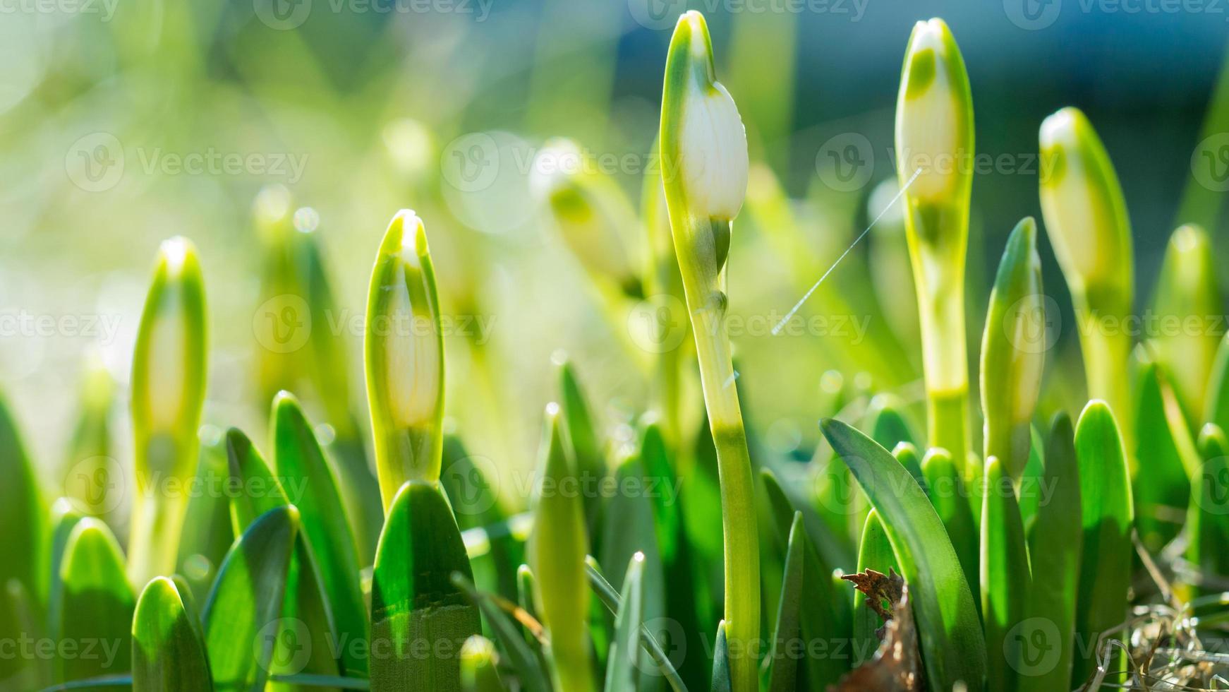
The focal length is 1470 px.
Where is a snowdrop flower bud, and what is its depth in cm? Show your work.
Position in the image: (406, 359)
Opposite edges: (391, 502), (403, 209)
Apparent size = √((403 − 391)² + (502 − 209)²) = 293 px
True size ≈ 4.9 cm
Distance = focal length × true size / apparent size = 1470 × 4.9 / 293 = 24.6 cm
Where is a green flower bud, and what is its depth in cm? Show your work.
Position in the image: (167, 404)
Opposite edges: (145, 582), (180, 237)
Apparent size = √((180 − 145)² + (582 − 237)²) = 347 px
True size ≈ 6.7 cm
Distance = focal length × true size / apparent size = 1470 × 6.7 / 347 = 28.4 cm
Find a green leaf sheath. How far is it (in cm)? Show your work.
Position in the image: (1101, 534)
Opposite edges: (1081, 681), (1104, 403)
Apparent size = √((1104 − 1081)² + (681 − 403)²) = 279 px
True size ≈ 5.0 cm
Distance = focal length × true size / apparent size = 1470 × 5.0 / 279 = 26.3 cm
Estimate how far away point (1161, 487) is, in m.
0.330
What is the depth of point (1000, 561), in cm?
24.8
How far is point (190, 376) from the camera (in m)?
0.283
